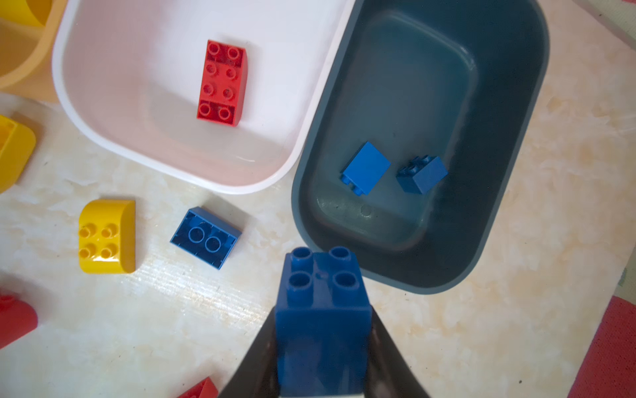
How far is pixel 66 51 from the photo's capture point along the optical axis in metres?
0.138

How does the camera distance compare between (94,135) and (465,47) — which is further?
(465,47)

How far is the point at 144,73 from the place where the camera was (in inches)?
7.73

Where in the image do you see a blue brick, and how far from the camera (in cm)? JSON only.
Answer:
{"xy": [366, 166], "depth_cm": 21.5}

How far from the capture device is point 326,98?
0.159 metres

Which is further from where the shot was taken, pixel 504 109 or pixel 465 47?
pixel 465 47

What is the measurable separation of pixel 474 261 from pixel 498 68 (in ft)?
0.570

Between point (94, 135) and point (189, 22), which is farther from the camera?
point (189, 22)

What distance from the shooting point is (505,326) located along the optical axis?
0.267 metres

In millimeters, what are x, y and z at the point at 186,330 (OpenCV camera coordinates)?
(-132, 130, 219)

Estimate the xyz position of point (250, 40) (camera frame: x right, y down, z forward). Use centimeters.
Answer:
(-6.7, -13.3, 21.1)

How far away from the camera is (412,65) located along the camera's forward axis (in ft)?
0.762

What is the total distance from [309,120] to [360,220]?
117mm

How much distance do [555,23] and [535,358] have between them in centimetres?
37.5

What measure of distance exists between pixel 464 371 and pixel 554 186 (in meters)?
0.232

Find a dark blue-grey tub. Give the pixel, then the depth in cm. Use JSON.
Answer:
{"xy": [412, 86], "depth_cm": 23.4}

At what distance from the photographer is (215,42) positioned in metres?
0.190

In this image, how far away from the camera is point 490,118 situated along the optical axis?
0.213 meters

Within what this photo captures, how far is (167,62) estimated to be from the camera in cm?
20.3
